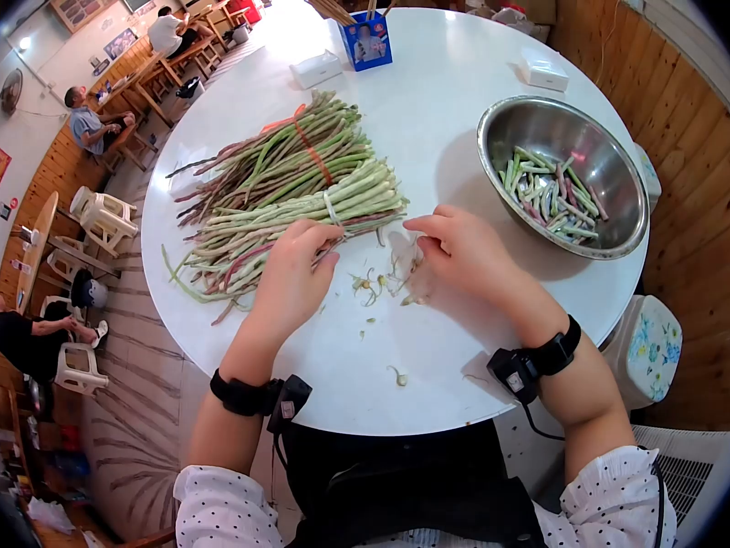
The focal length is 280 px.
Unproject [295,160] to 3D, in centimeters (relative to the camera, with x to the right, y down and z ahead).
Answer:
(-10.0, -16.4, 37.4)

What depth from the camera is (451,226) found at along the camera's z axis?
0.887ft

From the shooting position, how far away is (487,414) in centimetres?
28.0

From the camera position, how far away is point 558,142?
305mm

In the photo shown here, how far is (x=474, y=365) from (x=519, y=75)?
0.61 meters

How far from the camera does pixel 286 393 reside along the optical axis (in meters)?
0.27

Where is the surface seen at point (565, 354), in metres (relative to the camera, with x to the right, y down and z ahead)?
(0.204, 0.082, 0.223)

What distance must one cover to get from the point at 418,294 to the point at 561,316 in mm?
174

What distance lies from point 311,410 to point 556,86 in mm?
780

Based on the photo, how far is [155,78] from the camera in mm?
2186

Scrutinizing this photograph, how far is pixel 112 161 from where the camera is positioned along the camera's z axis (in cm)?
215.8

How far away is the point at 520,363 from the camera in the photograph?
24.9 centimetres

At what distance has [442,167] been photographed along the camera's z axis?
40.1 centimetres

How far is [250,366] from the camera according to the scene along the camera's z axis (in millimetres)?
244

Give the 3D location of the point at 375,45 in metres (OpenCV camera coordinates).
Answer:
(0.027, -0.506, 0.470)
